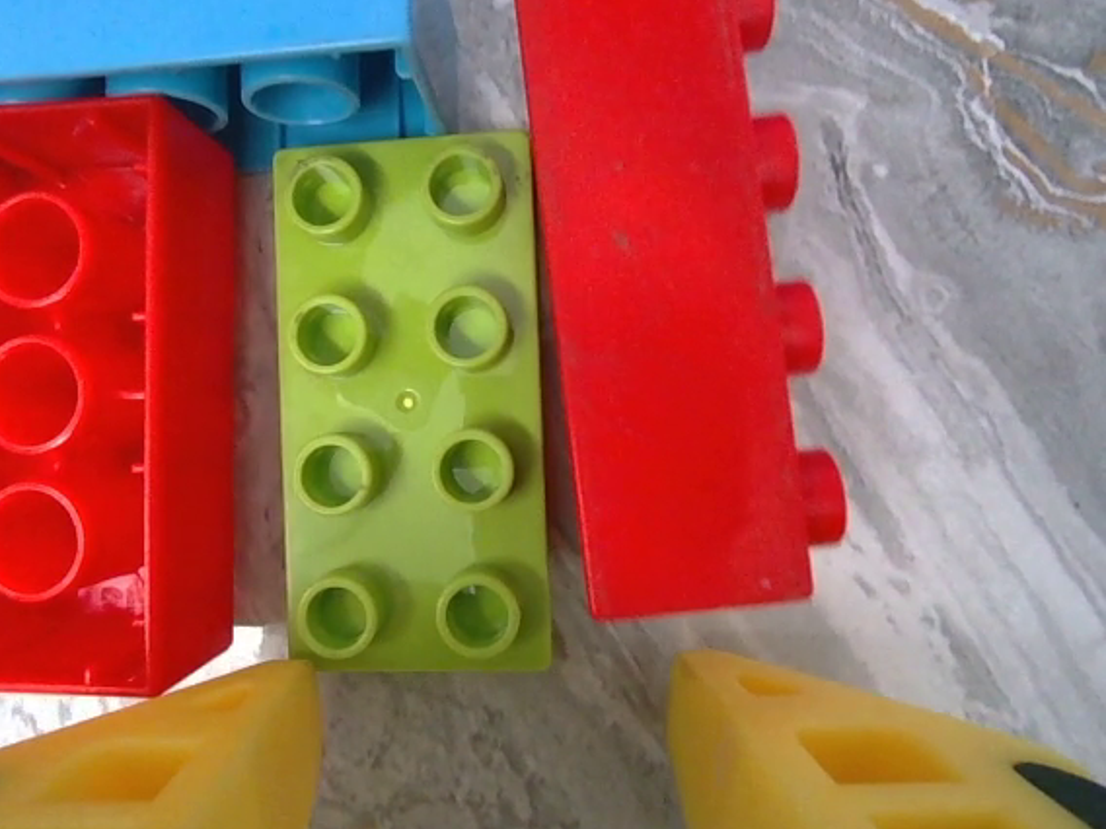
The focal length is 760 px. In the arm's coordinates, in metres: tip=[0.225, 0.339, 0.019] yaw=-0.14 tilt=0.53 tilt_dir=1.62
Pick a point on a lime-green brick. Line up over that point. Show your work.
Lime-green brick: pixel (415, 411)
Where the gripper would land: (497, 680)
Error right in the image ~ -0.008 m
Error up in the image ~ 0.034 m
Image right, in the arm's axes = (cos(yaw), sin(yaw)) = (cos(-0.14), sin(-0.14)) = (0.990, -0.140)
Image up, in the arm's axes = (-sin(yaw), cos(yaw)) = (0.140, 0.990)
Move = error right * image right + error up * image up = -0.008 * (0.990, -0.140) + 0.034 * (0.140, 0.990) = (-0.003, 0.035) m
Goal = tip + move = (0.225, 0.339) + (-0.003, 0.035) = (0.222, 0.374) m
Distance to move = sqrt((-0.003)**2 + 0.035**2) = 0.035 m
Lined up before the move (within 0.02 m)? 0.035 >= 0.02, so no
